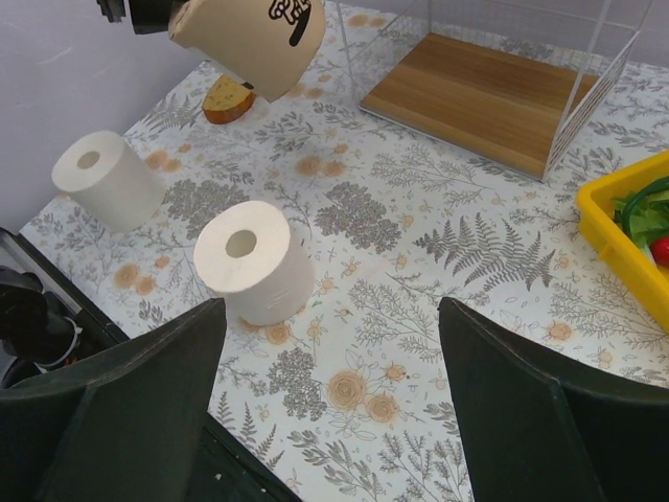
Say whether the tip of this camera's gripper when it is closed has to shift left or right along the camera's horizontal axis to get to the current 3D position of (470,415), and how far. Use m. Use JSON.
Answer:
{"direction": "right", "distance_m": 0.039}

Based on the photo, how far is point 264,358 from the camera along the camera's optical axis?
47.1 centimetres

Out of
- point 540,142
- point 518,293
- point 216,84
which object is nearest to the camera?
point 518,293

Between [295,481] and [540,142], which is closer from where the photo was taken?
[295,481]

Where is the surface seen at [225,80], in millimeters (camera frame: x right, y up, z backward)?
(-193, 309, -718)

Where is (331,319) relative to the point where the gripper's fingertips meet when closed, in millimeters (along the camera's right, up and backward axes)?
(-2, -55, -327)

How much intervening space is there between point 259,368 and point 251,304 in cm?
8.3

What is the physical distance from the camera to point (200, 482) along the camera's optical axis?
421mm

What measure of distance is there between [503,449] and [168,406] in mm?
79

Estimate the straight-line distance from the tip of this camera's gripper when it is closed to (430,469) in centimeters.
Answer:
30.7

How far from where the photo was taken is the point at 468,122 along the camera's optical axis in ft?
1.842

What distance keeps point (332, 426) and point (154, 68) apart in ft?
2.359

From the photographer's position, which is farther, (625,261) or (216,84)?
(216,84)

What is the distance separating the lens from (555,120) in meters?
0.530

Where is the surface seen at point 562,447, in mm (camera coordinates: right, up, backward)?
(38, -32, -68)

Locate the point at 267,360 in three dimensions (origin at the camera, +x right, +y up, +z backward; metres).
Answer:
(-0.078, -0.119, -0.469)

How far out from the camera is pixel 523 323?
42.7cm

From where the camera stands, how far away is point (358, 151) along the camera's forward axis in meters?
0.597

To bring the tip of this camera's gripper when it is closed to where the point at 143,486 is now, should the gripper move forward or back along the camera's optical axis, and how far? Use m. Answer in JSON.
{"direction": "back", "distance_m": 0.063}

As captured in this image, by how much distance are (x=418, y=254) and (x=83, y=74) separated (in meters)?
0.631

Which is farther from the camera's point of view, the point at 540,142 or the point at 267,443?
the point at 540,142

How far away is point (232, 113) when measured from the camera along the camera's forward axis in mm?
684

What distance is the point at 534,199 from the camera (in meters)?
0.495

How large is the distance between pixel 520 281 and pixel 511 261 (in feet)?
0.084

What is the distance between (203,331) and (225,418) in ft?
1.205

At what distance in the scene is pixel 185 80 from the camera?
2.593ft

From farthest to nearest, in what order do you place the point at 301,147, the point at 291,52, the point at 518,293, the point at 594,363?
the point at 301,147
the point at 518,293
the point at 594,363
the point at 291,52
